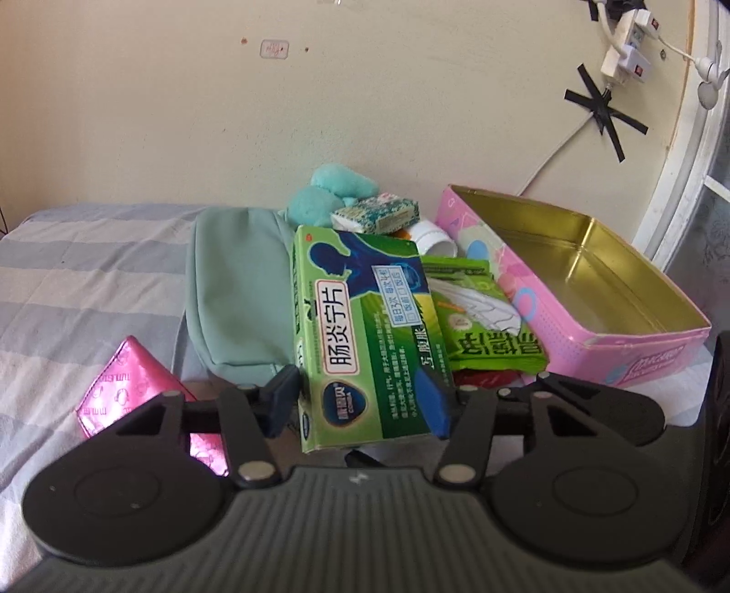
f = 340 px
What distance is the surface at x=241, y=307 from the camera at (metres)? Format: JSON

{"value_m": 0.235}

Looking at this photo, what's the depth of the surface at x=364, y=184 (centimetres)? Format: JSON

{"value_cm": 37.8}

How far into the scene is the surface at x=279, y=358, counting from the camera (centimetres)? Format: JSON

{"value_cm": 19.5}

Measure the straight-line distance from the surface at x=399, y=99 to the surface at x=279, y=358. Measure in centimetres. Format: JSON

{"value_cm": 35.6}

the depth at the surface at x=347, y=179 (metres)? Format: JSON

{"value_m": 0.373}

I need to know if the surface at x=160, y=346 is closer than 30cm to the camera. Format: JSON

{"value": true}

